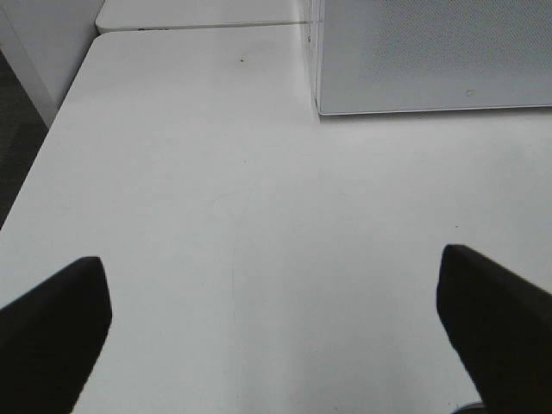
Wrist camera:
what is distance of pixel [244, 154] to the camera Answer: 20.4 in
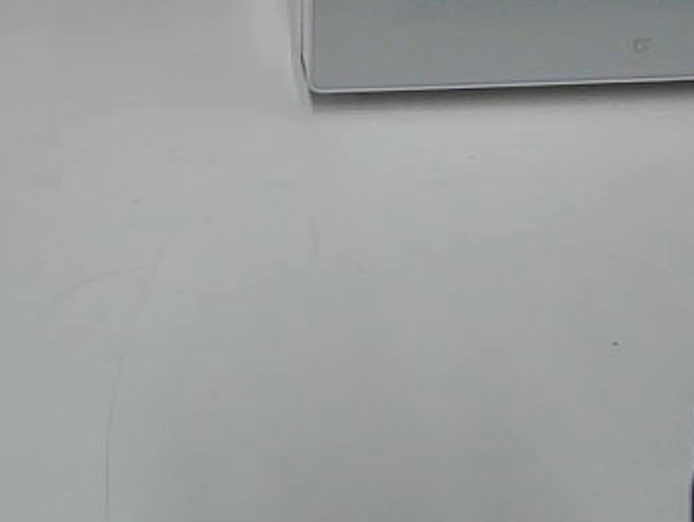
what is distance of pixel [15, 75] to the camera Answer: 22.1 in
